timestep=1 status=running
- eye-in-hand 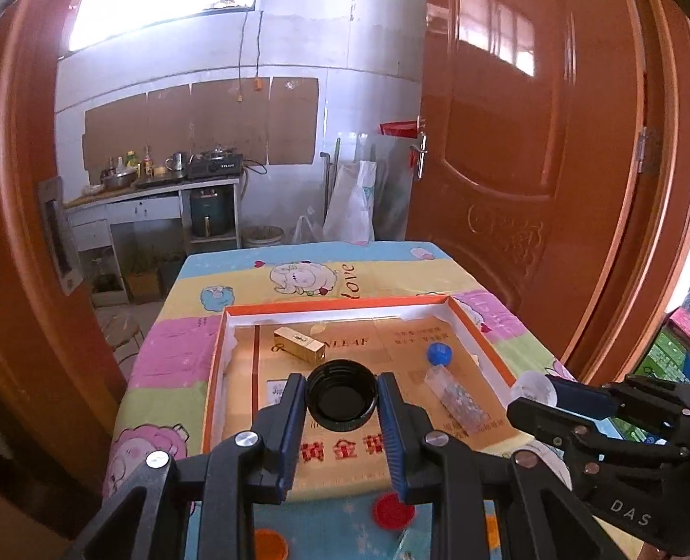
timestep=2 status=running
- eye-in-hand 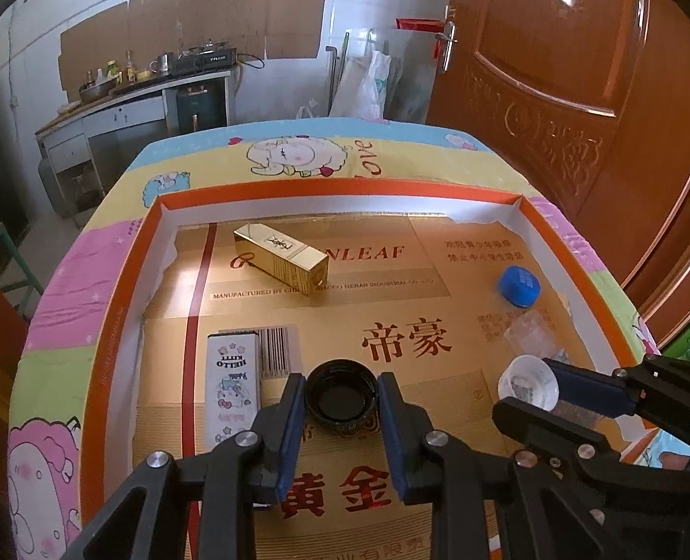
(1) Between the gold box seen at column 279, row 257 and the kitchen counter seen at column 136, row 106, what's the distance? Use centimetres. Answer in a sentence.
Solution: Measured in 3D, the distance from the gold box seen at column 279, row 257 to the kitchen counter seen at column 136, row 106 is 156.9cm.
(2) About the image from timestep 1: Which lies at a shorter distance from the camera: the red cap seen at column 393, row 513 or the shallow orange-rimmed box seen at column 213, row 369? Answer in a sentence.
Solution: Comparing the red cap seen at column 393, row 513 with the shallow orange-rimmed box seen at column 213, row 369, the nearer to the camera is the red cap.
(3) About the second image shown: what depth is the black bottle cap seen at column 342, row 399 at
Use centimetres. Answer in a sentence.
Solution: Along the camera's viewing axis, the black bottle cap seen at column 342, row 399 is 11.9cm out.
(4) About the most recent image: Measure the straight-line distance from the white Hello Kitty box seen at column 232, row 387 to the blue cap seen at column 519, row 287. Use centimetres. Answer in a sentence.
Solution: The vector from the white Hello Kitty box seen at column 232, row 387 to the blue cap seen at column 519, row 287 has a length of 17.6cm.
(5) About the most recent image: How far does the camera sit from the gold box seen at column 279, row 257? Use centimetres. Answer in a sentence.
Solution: From where the picture was taken, the gold box seen at column 279, row 257 is about 15.9cm away.
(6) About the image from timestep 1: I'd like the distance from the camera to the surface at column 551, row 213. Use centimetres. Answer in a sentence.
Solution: The distance between the camera and the surface at column 551, row 213 comes out to 55.7cm.
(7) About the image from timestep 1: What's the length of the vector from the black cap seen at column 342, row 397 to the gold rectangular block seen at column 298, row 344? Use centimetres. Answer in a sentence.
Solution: The distance from the black cap seen at column 342, row 397 to the gold rectangular block seen at column 298, row 344 is 20.1cm.
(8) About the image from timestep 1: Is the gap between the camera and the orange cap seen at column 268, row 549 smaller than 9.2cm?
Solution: no
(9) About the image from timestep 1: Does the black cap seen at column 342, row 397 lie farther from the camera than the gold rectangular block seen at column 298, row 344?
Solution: no
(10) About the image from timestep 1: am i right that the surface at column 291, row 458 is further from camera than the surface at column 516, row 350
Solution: no
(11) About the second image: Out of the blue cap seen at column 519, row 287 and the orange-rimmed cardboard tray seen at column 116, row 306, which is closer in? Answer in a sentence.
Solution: Of the blue cap seen at column 519, row 287 and the orange-rimmed cardboard tray seen at column 116, row 306, the shallower in depth is the orange-rimmed cardboard tray.
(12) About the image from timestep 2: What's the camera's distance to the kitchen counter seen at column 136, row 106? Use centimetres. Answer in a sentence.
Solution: The kitchen counter seen at column 136, row 106 has a depth from the camera of 101.6cm.
